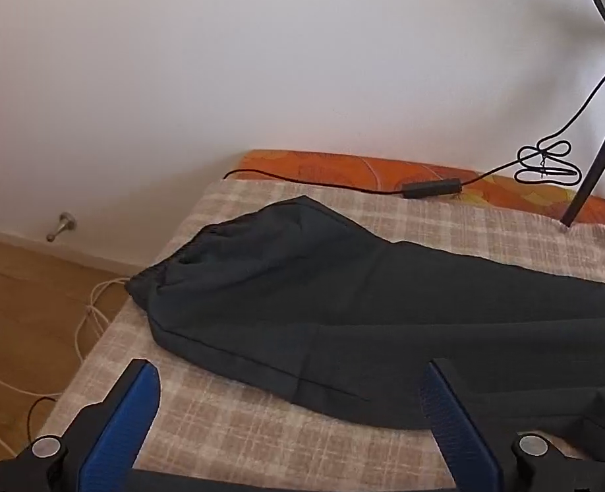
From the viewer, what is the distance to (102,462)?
0.068 meters

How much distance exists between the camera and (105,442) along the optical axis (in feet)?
0.233

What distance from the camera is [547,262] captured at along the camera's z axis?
35.7 centimetres

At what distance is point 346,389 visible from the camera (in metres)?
0.259

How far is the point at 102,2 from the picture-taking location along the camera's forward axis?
46.1cm

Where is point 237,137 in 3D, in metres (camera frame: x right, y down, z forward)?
(-0.093, -0.156, 0.566)

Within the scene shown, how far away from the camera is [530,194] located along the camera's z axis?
0.452 meters

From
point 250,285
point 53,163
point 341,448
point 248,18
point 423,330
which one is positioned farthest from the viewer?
point 53,163

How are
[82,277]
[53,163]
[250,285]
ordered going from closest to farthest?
[250,285] < [53,163] < [82,277]

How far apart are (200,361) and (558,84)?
483 millimetres

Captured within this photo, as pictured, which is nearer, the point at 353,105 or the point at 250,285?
the point at 250,285

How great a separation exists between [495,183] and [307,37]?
0.960 feet

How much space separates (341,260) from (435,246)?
4.07 inches

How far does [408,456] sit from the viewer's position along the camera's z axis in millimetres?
231

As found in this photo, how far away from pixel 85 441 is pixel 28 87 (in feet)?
2.548

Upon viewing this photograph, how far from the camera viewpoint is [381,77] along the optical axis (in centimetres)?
45.5

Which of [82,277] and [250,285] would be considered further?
[82,277]

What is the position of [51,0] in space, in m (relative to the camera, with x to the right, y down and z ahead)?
(-0.393, -0.393, 0.468)

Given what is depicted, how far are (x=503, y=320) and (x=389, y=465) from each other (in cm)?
14.2

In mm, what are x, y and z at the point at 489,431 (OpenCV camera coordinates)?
(41, 40, 74)

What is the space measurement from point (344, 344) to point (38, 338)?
0.757 metres

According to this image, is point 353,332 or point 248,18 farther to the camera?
point 248,18

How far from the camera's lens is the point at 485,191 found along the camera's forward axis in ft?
1.479
